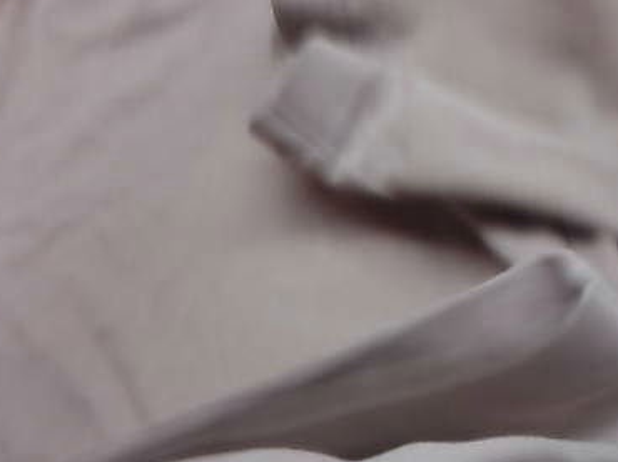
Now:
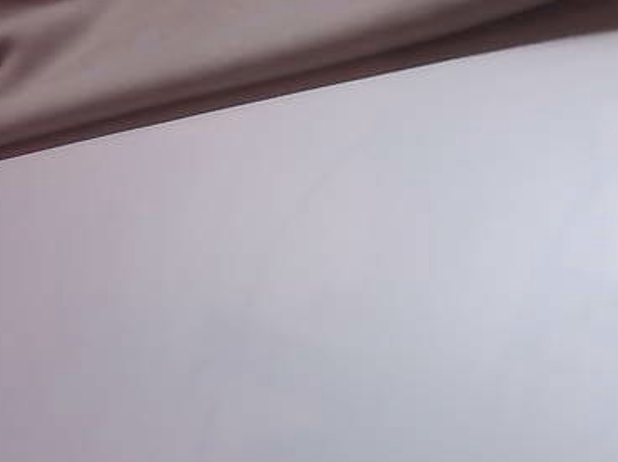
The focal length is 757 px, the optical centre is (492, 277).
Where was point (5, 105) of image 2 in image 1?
out of view
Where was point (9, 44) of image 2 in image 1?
out of view
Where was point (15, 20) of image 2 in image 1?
out of view
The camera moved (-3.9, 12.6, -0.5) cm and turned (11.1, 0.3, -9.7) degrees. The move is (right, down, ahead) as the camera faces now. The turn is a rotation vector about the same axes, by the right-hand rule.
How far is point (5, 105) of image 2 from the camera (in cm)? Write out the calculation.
In image 1: out of view, so can't triangulate
Estimated depth ≈ 36.2 cm
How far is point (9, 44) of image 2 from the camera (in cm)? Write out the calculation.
In image 1: out of view, so can't triangulate
Estimated depth ≈ 37.4 cm
